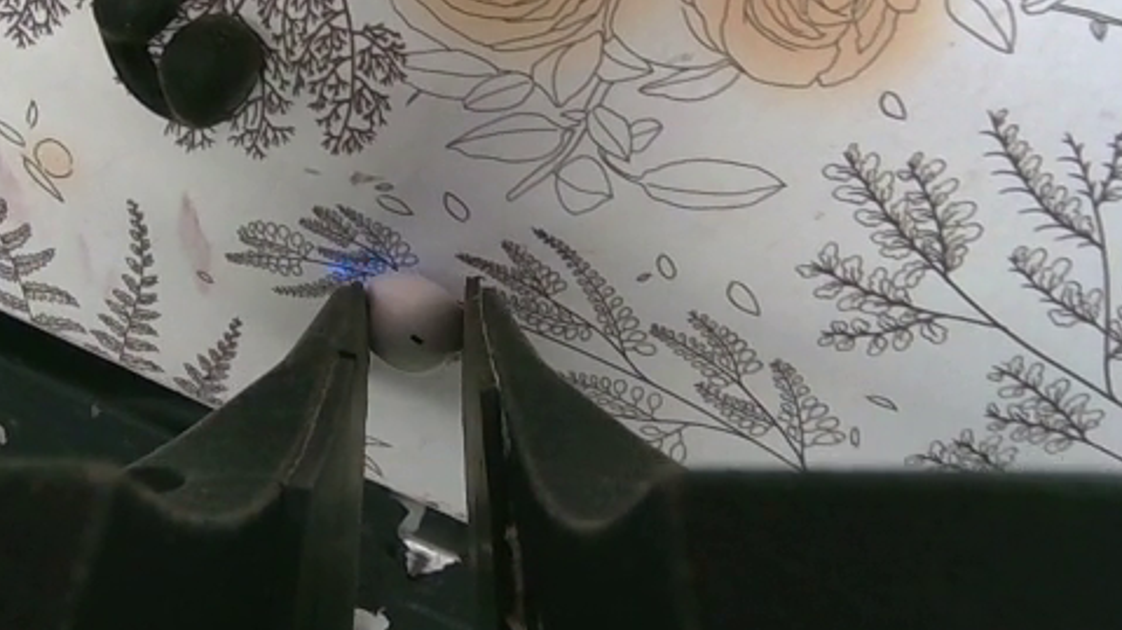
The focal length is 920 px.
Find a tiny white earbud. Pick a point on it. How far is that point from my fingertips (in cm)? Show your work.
Where the fingertips would meet: pixel (418, 311), depth: about 14.9 cm
Tiny white earbud: pixel (413, 319), depth: about 15.5 cm
Ahead = object depth - fingertip depth = 15.5 - 14.9 = 0.6 cm
Right of the fingertips: about -0.1 cm
Down from the fingertips: about 0.2 cm
Straight-line distance = sqrt(ahead^2 + right^2 + down^2) = sqrt(0.6^2 + (-0.1)^2 + 0.2^2) = 0.6 cm
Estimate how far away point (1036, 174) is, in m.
0.128
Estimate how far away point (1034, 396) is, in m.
0.142
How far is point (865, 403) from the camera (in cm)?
14.9
